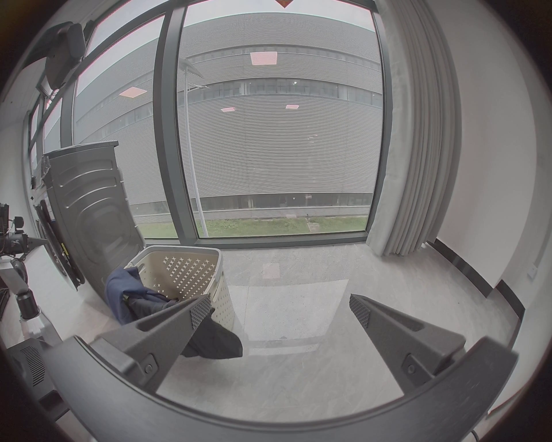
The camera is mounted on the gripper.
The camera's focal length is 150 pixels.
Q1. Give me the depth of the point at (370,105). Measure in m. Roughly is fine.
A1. From where the picture was taken, the point at (370,105) is about 0.77 metres away.

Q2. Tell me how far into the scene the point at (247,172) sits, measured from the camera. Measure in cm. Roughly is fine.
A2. Along the camera's viewing axis, the point at (247,172) is 95 centimetres out.

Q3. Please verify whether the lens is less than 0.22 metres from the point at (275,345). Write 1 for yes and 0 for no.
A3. 0

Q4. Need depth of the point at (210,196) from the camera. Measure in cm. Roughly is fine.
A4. The camera is separated from the point at (210,196) by 100 centimetres.

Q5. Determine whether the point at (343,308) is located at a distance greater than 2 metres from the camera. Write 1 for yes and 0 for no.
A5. 0

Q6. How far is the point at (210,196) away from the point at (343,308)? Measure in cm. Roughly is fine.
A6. Taking depth into account, the point at (210,196) and the point at (343,308) are 107 centimetres apart.

